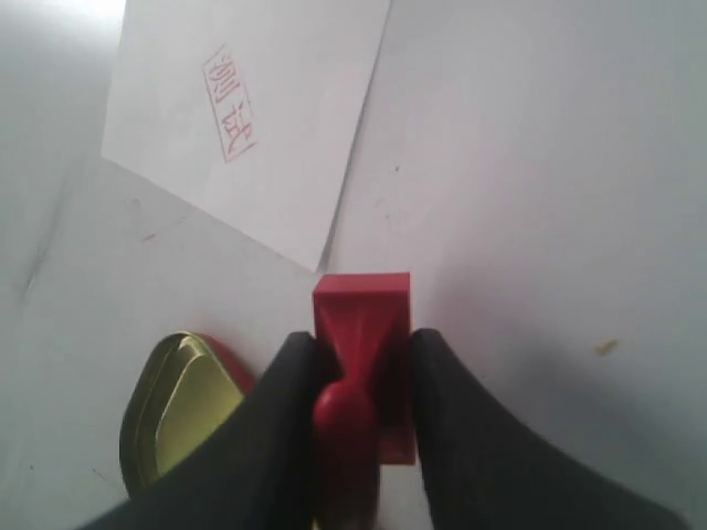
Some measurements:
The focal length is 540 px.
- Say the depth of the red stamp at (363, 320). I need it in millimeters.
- 110mm.
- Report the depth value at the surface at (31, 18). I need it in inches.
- 12.4in.
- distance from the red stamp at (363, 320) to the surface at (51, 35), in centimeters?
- 27.8cm.
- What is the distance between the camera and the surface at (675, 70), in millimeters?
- 109mm.
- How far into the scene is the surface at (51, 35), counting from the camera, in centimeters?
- 29.6cm.
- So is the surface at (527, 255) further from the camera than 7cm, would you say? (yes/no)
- Yes.
